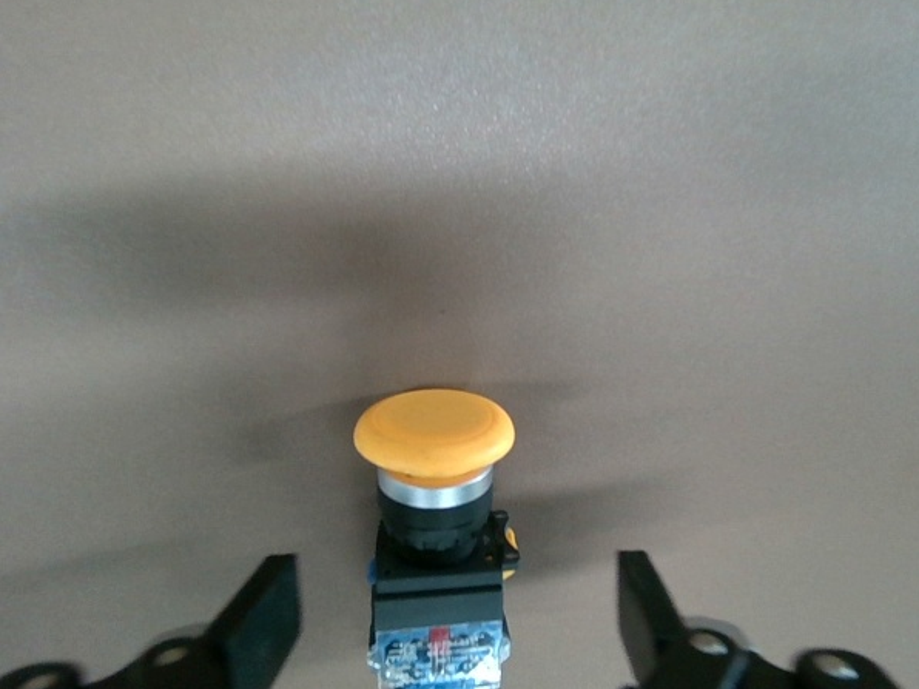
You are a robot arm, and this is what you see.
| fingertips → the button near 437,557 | 2 cm |
